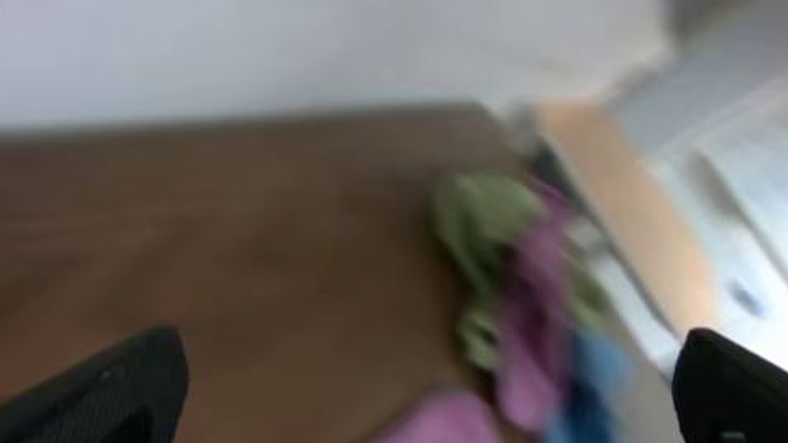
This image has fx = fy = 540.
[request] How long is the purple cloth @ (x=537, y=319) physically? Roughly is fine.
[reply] 27 centimeters
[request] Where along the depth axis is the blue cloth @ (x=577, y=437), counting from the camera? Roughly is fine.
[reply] 53 centimeters
